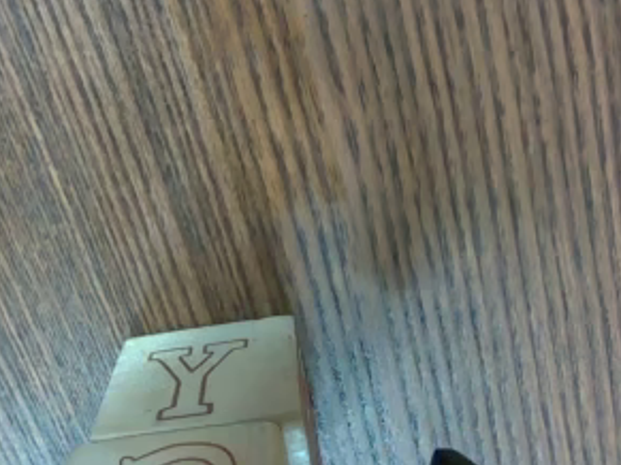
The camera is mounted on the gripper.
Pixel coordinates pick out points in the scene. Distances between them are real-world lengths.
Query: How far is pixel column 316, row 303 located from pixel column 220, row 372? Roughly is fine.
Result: about 2 centimetres
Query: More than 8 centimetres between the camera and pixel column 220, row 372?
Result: yes
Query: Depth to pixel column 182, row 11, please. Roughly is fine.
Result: about 10 centimetres
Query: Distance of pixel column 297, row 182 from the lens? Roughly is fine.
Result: about 11 centimetres
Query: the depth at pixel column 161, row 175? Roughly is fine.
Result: about 11 centimetres
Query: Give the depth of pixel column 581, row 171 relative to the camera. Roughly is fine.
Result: about 11 centimetres
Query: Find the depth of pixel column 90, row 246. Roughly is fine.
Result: about 11 centimetres
